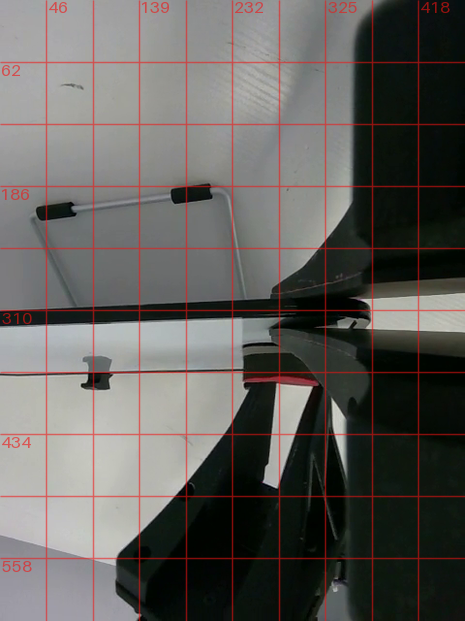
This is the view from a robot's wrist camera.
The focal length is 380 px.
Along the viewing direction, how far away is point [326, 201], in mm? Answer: 248
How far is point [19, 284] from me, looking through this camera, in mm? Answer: 318
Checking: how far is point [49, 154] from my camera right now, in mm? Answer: 248
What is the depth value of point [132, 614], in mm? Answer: 743
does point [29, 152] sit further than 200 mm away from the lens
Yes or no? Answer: yes
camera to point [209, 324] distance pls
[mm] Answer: 133
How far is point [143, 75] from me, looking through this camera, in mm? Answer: 214
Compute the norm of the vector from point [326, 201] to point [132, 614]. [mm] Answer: 880
